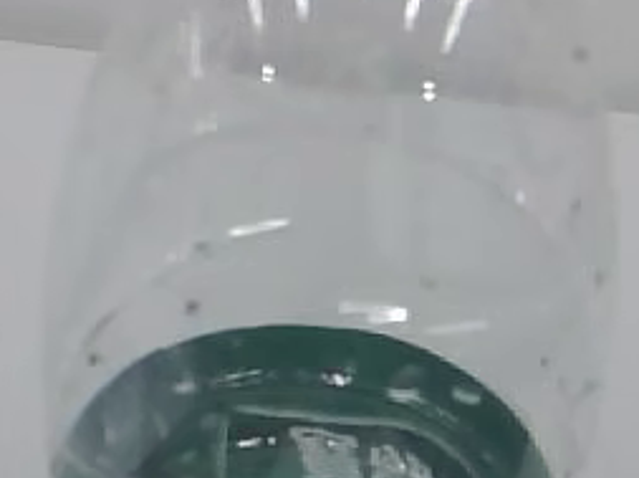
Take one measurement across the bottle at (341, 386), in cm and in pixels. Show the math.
Real span ≈ 12.6 cm
Edges: (49, 386), (597, 386)
Span in pixels = 597 - 49 = 548 px
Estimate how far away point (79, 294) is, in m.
0.302
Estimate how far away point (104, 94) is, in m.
0.387
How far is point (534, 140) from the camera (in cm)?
39.1
